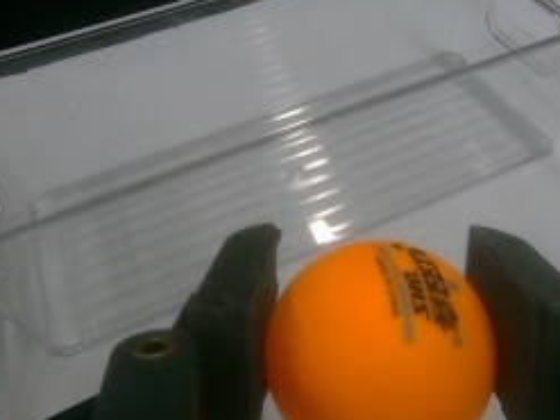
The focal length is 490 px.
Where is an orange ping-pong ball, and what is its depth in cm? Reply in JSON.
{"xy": [379, 355], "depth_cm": 7.3}
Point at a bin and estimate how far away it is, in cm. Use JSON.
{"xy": [234, 173], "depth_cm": 16.7}
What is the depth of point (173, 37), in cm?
21.7
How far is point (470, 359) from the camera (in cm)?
7.7
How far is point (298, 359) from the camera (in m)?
0.076
